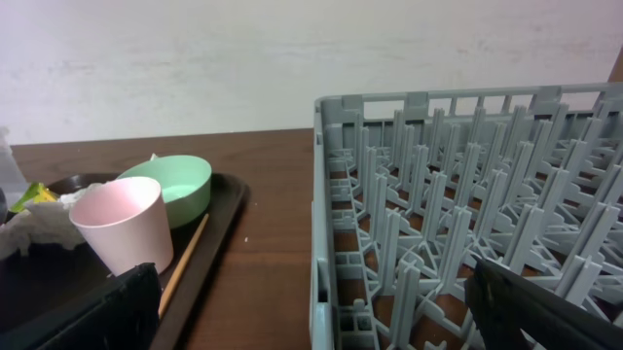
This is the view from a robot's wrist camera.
I'm trying to figure out if pixel (268, 260) or pixel (15, 118) is closer to the camera. Which? Reply in plain English. That would be pixel (268, 260).
What is the true 3D distance from pixel (401, 18) to pixel (210, 244) in cm? Reply in plain English. I get 46.6 centimeters.
In this picture, how far from the camera is pixel (235, 117) in cm? Reply in plain English. Looks like 61.2 centimeters.
What's the spatial distance between pixel (449, 92) and pixel (268, 260) in cm? Reply in plain English. About 33.3 centimeters, straight-line.
What's the distance to pixel (289, 26) from the camera position in cm? Reply in plain English. 53.3 centimeters.
